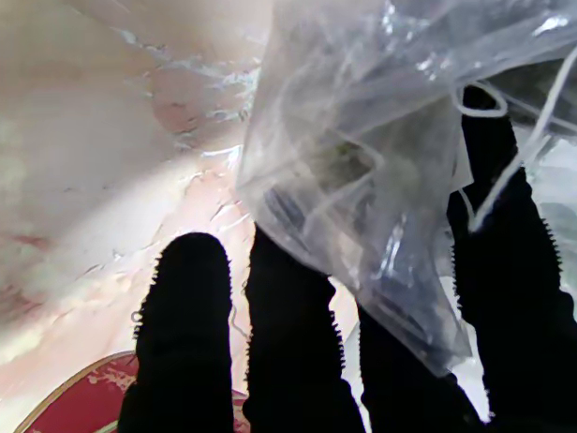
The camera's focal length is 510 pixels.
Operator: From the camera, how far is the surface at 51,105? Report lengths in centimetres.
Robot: 18.7cm
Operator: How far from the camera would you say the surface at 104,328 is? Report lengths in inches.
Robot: 9.5in
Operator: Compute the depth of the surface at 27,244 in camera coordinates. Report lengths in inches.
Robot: 7.7in
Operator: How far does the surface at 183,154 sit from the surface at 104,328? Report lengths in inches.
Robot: 3.2in
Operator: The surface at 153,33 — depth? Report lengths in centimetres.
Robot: 21.3cm
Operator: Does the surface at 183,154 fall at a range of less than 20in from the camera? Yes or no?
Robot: Yes
